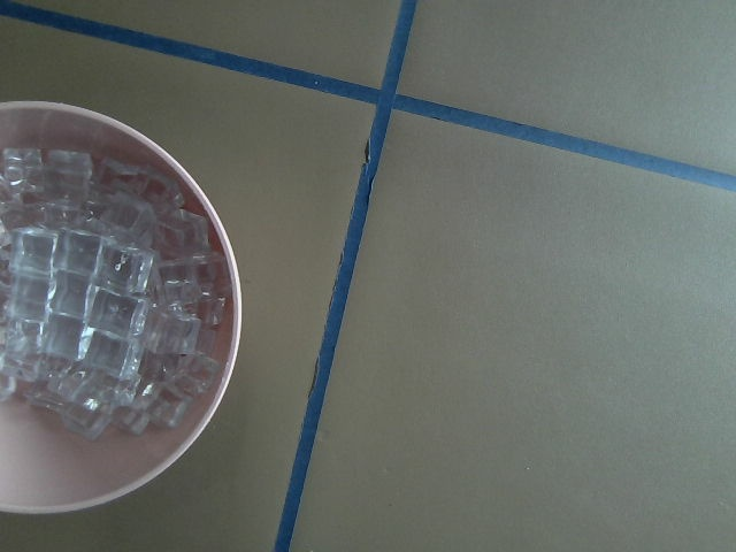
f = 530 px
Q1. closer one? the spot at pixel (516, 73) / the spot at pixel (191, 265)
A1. spot at pixel (191, 265)

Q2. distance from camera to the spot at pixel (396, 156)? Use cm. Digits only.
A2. 35.6

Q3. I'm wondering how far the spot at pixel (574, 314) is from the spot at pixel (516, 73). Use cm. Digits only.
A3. 16.8

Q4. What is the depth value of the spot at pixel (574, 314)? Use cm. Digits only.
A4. 36.4

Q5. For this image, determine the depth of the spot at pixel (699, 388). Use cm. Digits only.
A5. 36.9

